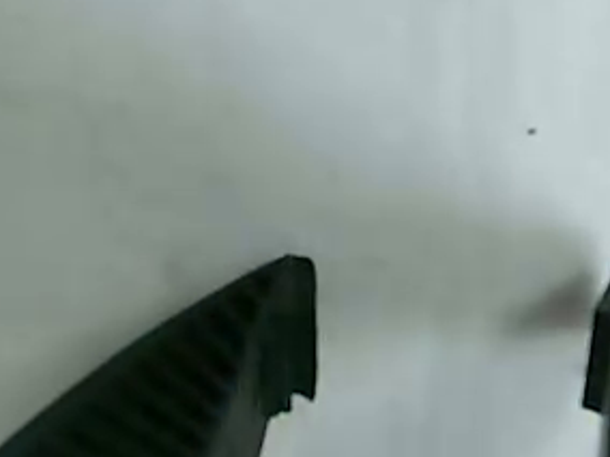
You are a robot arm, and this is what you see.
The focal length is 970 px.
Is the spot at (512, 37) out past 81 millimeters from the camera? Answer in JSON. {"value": true}
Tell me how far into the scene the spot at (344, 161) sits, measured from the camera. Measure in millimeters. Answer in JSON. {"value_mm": 122}
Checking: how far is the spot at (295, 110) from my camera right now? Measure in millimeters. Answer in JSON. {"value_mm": 120}
